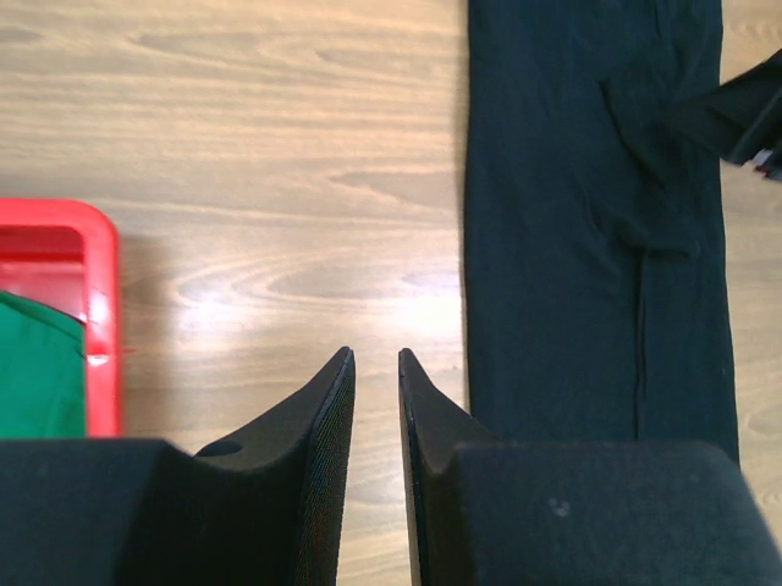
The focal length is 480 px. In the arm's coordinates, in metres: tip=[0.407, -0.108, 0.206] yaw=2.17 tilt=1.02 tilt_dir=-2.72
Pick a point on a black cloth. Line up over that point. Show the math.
Black cloth: pixel (599, 329)
Spot straight below the gripper: (307, 358)
Error right in the image ≈ 0.232 m
Error up in the image ≈ 0.023 m
Image right, in the arm's axes = (cos(yaw), sin(yaw)) = (cos(2.17), sin(2.17)) = (-0.564, 0.826)
Image up, in the arm's axes = (-sin(yaw), cos(yaw)) = (-0.826, -0.564)
Move = error right × image right + error up × image up = 0.232 × (-0.564, 0.826) + 0.023 × (-0.826, -0.564) = (-0.150, 0.179) m
Target = tip + move = (0.407, -0.108) + (-0.150, 0.179) = (0.257, 0.071) m
Length of the move = √((-0.150)² + 0.179²) = 0.234 m
Lined up before the move (within 0.02 m)? 0.234 ≥ 0.02, so no
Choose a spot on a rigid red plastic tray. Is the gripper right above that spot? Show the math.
Rigid red plastic tray: pixel (58, 243)
Spot straight below the gripper: (307, 358)
Error right in the image ≈ -0.140 m
Error up in the image ≈ 0.061 m
Image right, in the arm's axes = (cos(yaw), sin(yaw)) = (cos(2.17), sin(2.17)) = (-0.564, 0.826)
Image up, in the arm's axes = (-sin(yaw), cos(yaw)) = (-0.826, -0.564)
Move = error right × image right + error up × image up = -0.140 × (-0.564, 0.826) + 0.061 × (-0.826, -0.564) = (0.029, -0.150) m
Target = tip + move = (0.407, -0.108) + (0.029, -0.150) = (0.436, -0.258) m
Length of the move = √(0.029² + (-0.150)²) = 0.153 m
Lined up (within 0.02 m)? 0.153 ≥ 0.02, so no
